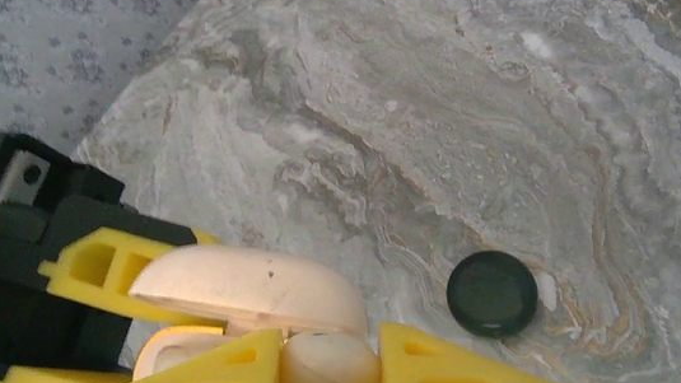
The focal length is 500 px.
If the lid at x=248, y=288 were picked up and set down at the black round disc at x=491, y=288, it would have traveled across the image to the right.
toward the black round disc at x=491, y=288, the camera-relative depth direction for the lid at x=248, y=288: farther
